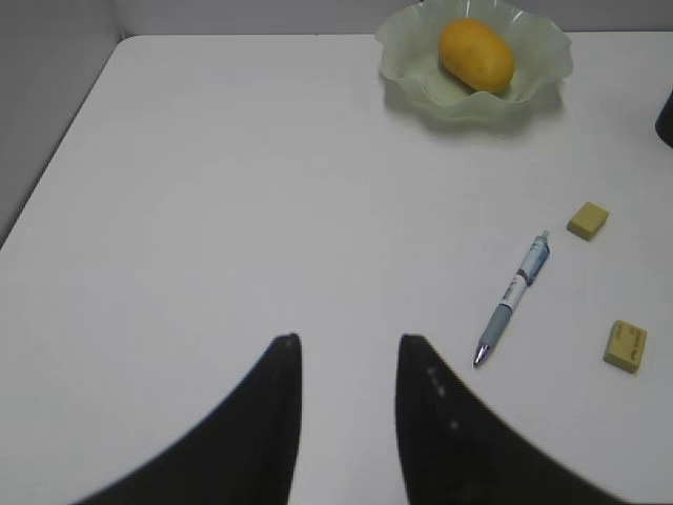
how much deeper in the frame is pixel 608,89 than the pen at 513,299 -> by 19.1 centimeters
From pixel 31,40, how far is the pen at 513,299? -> About 50.8 centimeters.
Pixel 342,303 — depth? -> About 41.5 centimeters from the camera.
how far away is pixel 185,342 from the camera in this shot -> About 39.4 centimeters from the camera.
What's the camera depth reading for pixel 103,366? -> Approximately 38.3 centimeters.
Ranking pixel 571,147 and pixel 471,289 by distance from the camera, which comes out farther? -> Pixel 571,147, it's more distant.
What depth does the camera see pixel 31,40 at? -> Maybe 50.8 centimeters.
